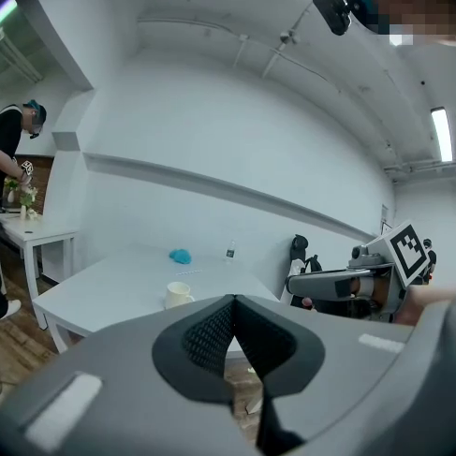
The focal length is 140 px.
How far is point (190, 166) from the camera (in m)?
1.157
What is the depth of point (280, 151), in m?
1.351
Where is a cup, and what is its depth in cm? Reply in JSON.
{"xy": [180, 294], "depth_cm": 43.4}
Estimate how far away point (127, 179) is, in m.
1.152
